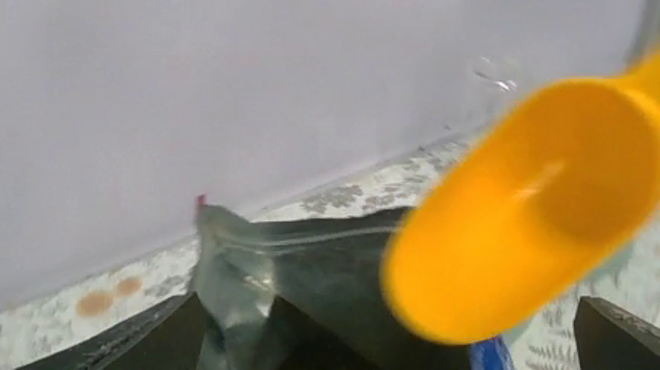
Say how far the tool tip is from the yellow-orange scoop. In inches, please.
4.4 in.
